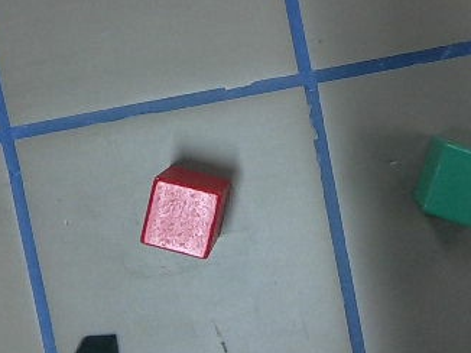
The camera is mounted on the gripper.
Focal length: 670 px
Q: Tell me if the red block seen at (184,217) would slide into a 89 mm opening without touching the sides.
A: Yes
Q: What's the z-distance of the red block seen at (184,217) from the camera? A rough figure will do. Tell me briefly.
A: About 466 mm from the camera.
